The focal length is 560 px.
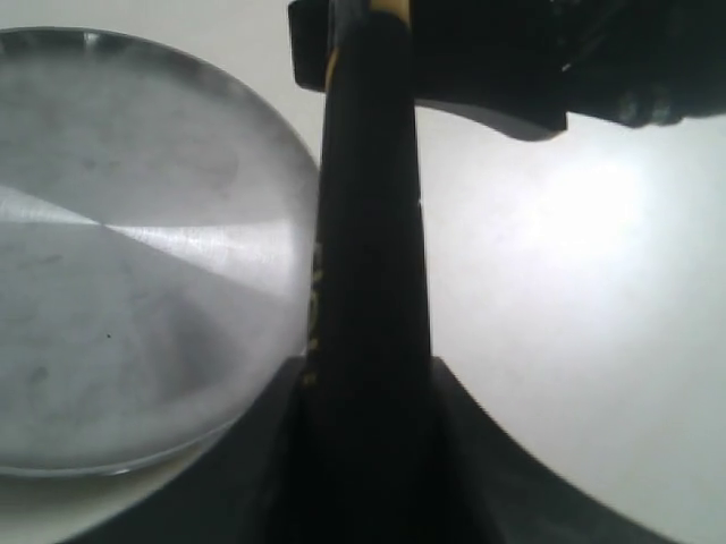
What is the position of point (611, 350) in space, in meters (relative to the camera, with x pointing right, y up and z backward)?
(0.176, -0.073, -0.396)

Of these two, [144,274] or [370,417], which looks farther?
[144,274]

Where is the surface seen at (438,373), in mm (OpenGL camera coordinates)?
(14, -24, -105)

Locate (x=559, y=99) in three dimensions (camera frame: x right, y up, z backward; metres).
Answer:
(0.073, 0.055, -0.207)

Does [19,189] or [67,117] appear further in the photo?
[67,117]

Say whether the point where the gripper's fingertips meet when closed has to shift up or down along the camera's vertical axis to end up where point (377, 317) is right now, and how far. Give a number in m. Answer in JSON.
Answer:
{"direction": "up", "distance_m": 0.020}

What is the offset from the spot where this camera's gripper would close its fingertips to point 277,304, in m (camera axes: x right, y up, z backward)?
(-0.049, 0.000, -0.192)

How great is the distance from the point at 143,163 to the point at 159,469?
17.0cm

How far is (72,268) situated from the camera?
0.28 meters

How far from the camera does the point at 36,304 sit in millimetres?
270

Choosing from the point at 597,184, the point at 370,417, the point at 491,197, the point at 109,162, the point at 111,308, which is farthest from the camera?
the point at 597,184

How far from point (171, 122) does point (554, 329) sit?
0.29 meters

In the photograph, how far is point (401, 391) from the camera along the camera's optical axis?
8.8cm

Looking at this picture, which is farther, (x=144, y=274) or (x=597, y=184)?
(x=597, y=184)

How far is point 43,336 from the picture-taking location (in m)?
0.26

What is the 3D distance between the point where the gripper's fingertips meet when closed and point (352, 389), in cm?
3.4

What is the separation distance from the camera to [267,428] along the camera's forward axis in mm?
85

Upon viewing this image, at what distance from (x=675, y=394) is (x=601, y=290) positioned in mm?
86

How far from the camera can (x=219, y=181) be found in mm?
340

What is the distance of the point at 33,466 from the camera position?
0.23m

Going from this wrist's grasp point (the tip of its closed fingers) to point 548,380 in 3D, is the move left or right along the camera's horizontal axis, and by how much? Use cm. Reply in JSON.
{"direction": "right", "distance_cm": 11.9}

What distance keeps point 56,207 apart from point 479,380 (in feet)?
0.85

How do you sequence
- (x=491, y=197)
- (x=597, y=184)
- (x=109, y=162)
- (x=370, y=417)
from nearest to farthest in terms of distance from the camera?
(x=370, y=417), (x=109, y=162), (x=491, y=197), (x=597, y=184)

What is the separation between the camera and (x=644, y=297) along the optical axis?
0.44 metres

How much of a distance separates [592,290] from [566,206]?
76 millimetres

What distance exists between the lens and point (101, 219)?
302 mm
